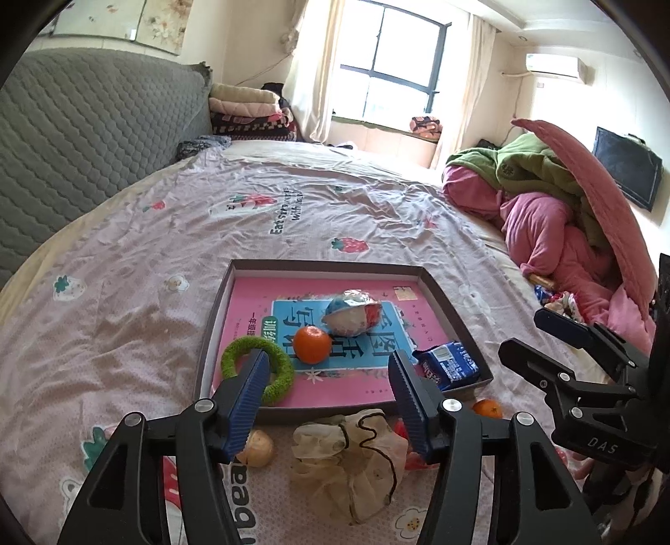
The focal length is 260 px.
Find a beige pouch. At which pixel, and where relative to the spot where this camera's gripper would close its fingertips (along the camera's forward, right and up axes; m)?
(349,454), offset (0.024, 0.013, -0.083)

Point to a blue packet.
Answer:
(450, 364)

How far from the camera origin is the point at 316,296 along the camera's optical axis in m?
0.360

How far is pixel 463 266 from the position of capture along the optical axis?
0.509 metres

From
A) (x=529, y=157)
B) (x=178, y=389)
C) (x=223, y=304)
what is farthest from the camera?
(x=529, y=157)

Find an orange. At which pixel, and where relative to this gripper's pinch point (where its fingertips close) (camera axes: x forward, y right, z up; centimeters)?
(311,344), offset (12.6, -2.0, -2.2)

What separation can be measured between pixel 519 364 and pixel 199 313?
32.8 cm

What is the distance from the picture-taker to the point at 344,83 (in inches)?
102.04

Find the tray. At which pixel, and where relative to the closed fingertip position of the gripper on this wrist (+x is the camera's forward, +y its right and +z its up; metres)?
(213, 318), offset (0.139, -0.132, 0.000)

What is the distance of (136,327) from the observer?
0.827 feet

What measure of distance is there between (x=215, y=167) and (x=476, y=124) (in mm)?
3083

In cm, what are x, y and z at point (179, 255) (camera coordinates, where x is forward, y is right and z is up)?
(37.1, -24.9, 5.3)

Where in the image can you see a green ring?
(281,379)

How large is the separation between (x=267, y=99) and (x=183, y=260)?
5.532 ft

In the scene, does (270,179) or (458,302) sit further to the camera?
(270,179)

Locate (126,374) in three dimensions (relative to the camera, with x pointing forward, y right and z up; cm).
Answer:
(20.4, -22.2, -9.4)

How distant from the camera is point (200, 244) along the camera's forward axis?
40.8 centimetres

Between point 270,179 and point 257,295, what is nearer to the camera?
point 257,295

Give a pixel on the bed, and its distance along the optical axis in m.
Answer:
[125,260], 0.336 m

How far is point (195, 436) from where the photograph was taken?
5.6 centimetres

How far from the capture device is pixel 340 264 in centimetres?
39.0

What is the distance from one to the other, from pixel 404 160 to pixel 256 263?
2.932 metres

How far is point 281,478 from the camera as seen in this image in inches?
6.55
